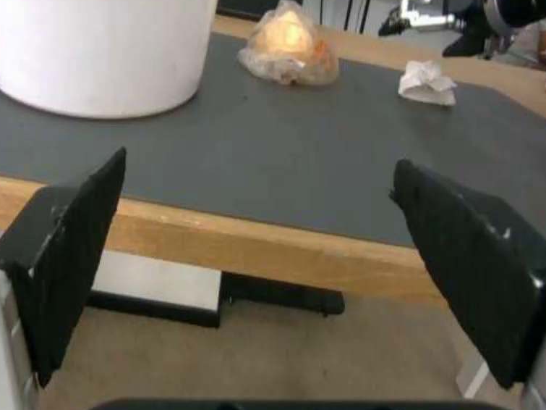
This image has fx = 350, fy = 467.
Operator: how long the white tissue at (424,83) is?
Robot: 6.4 centimeters.
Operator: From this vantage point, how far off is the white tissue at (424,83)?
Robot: 43.3 centimeters.
